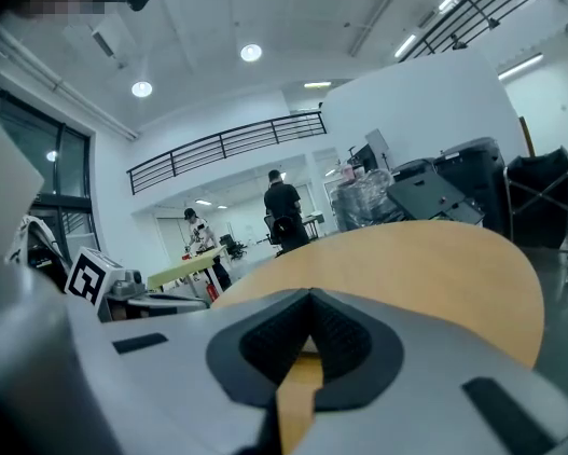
### distance pixel <247, 166> and pixel <359, 191>
(in meters)
3.54 meters

### Would you say pixel <239, 133> is behind pixel <359, 191>, depth-wise, from the camera's view? Return a boolean.
true

### Is pixel <338, 135> nearer the camera than pixel <321, 88>, or is it the reverse?
pixel <338, 135>

